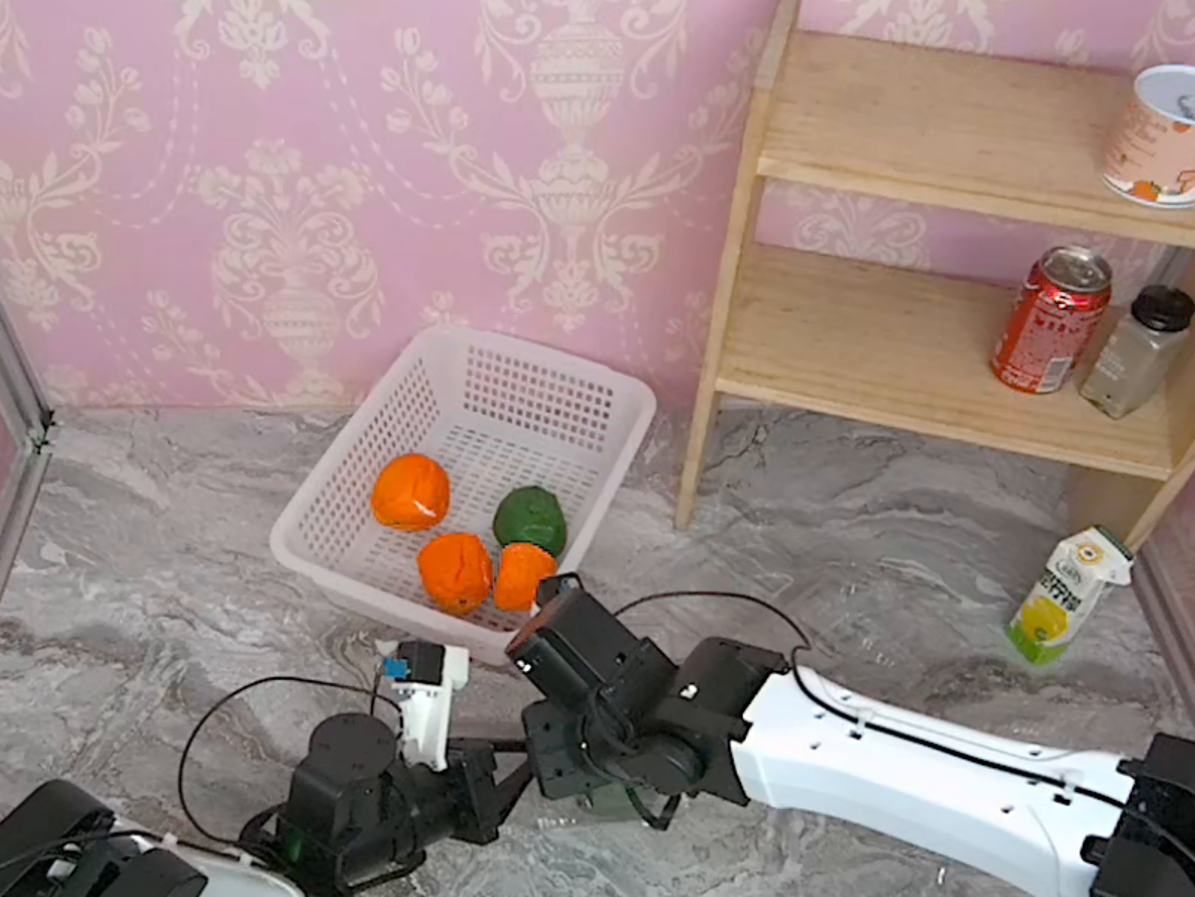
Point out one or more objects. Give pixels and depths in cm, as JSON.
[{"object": "wooden shelf", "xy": [1053, 355], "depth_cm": 90.4}, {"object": "green white juice carton", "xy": [1081, 569], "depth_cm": 93.5}, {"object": "glass spice jar", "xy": [1125, 376], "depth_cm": 89.8}, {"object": "red soda can", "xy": [1041, 339], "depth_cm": 89.8}]
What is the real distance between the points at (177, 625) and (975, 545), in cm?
79.0
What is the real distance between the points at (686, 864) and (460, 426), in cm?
52.4
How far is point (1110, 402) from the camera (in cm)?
91.9
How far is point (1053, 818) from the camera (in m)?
0.480
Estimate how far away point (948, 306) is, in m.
1.023
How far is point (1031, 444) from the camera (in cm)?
92.1
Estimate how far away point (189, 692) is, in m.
1.012
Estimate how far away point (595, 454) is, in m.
1.170
